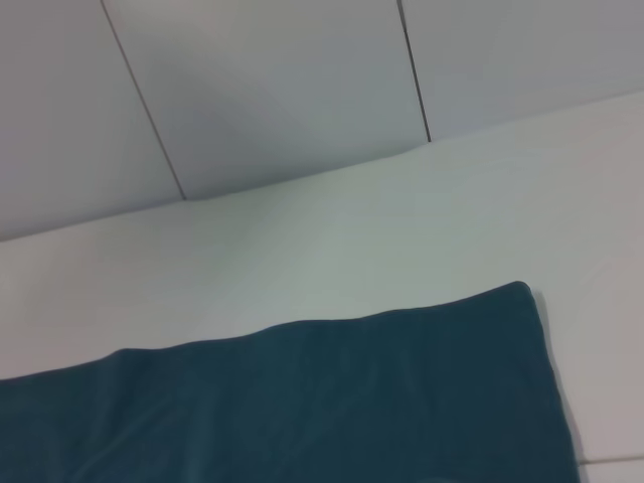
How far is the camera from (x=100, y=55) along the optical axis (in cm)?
88.0

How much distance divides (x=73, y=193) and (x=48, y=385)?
1.715ft

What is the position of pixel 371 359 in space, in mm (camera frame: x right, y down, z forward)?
(32, 85, 445)

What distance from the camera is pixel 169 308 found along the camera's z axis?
632mm

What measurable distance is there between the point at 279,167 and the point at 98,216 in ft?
1.106

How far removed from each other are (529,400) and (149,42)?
28.26 inches

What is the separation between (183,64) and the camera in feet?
2.824

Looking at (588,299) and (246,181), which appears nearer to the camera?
(588,299)

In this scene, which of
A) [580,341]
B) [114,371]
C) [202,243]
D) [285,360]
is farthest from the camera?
[202,243]

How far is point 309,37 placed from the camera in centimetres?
80.7

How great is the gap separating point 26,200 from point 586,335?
934mm

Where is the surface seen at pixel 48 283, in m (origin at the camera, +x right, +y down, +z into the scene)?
(-0.367, 0.053, 0.810)

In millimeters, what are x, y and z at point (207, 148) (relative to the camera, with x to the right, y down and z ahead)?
(-179, -142, 913)

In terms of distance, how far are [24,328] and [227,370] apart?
0.338m

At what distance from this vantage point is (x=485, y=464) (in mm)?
332

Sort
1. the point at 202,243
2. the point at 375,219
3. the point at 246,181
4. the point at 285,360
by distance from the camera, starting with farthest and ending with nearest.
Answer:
the point at 246,181
the point at 202,243
the point at 375,219
the point at 285,360

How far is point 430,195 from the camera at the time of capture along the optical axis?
69.4 centimetres

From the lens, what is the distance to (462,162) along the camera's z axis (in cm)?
75.8

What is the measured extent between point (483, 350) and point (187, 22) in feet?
2.067

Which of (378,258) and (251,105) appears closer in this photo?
(378,258)

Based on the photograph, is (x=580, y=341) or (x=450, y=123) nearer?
(x=580, y=341)

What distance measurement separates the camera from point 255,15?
31.83 inches

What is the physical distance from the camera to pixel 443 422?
0.368 meters
